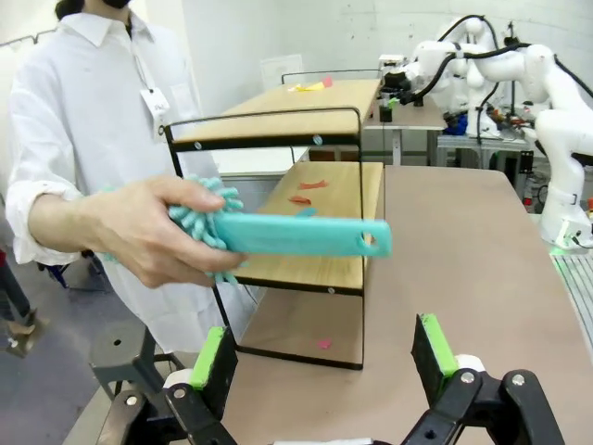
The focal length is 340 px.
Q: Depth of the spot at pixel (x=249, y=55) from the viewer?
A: 2386 millimeters.
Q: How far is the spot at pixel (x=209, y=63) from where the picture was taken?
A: 1860 millimeters.
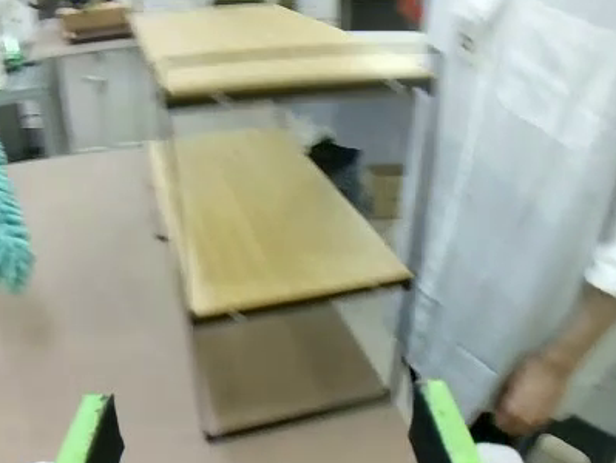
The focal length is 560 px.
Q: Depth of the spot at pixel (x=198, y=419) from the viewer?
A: 545 millimeters.
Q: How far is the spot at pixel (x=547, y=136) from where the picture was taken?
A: 563 millimeters.
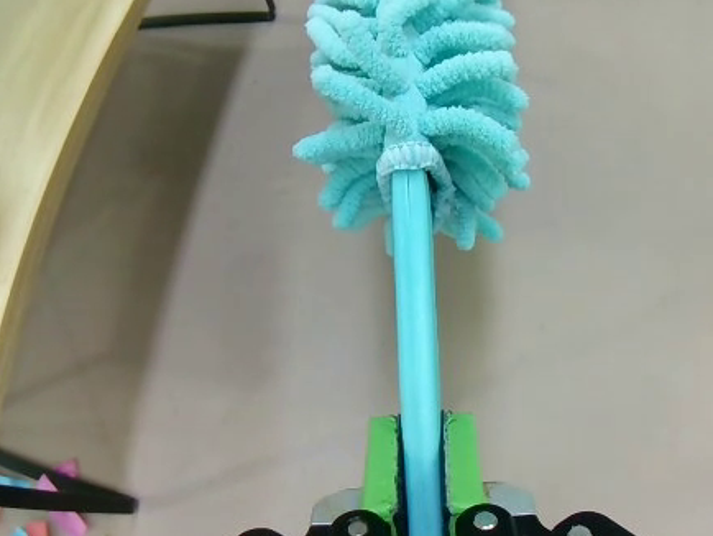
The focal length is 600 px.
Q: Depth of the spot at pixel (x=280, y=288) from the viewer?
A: 388 millimeters.
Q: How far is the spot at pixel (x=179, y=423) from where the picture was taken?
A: 365 millimeters.
